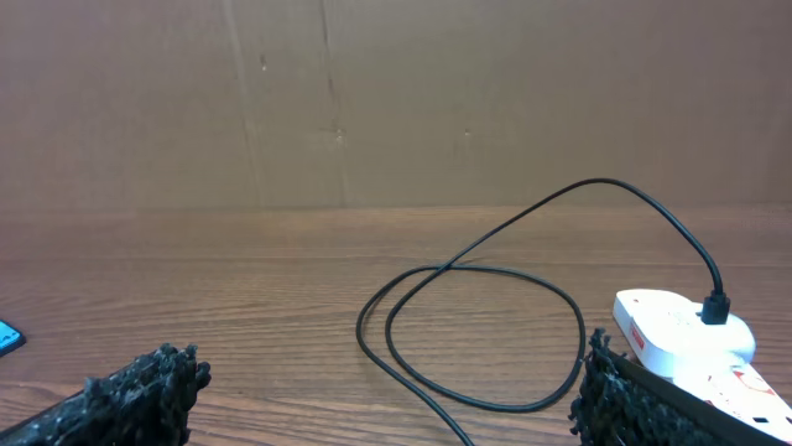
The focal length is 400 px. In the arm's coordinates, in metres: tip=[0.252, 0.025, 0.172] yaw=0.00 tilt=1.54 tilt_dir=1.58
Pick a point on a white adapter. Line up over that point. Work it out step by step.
White adapter: at (697, 353)
Spot straight below the gripper: below the picture
Offset right in the picture ≈ 0.192 m
Offset up in the picture ≈ 0.131 m
Picture right, in the arm's axes = (cos(yaw), sin(yaw)) = (cos(0.00), sin(0.00)) = (1.000, 0.000)
Picture up, in the arm's axes = (-sin(yaw), cos(yaw)) = (0.000, 1.000)
Move = offset right * picture right + offset up * picture up = 0.192 * (1.000, 0.000) + 0.131 * (0.000, 1.000) = (0.192, 0.131) m
Goal = tip + move = (0.252, 0.025) + (0.192, 0.131) = (0.444, 0.156) m
Length of the move = sqrt(0.192^2 + 0.131^2) = 0.232 m
Lined up to begin with (within 0.02 m)? 0.232 >= 0.02, so no
